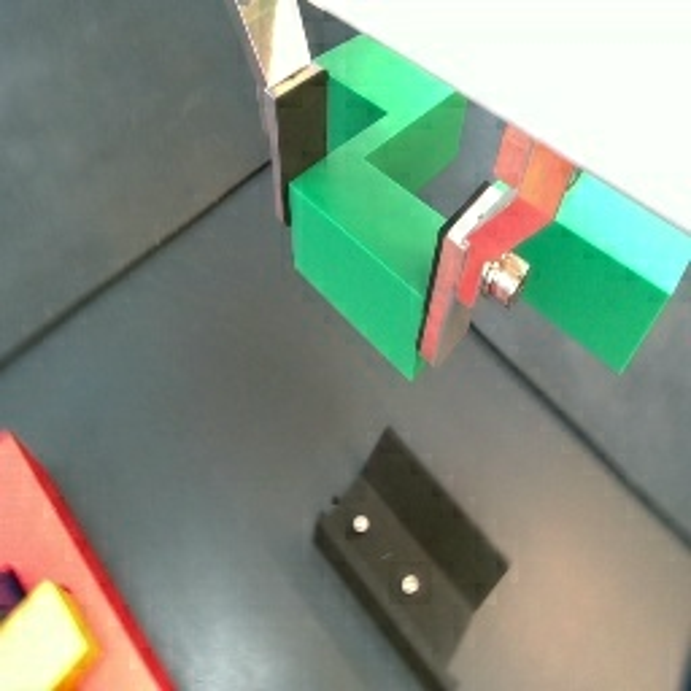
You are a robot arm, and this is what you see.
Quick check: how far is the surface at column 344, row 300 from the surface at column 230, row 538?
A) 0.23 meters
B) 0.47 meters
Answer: A
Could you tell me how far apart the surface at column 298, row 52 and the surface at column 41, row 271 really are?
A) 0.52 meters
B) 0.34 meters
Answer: B
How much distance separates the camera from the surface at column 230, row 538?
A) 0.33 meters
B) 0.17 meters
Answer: A
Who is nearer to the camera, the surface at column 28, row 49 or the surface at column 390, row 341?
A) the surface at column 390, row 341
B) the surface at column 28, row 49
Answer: A
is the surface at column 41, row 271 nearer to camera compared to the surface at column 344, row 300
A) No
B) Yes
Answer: A
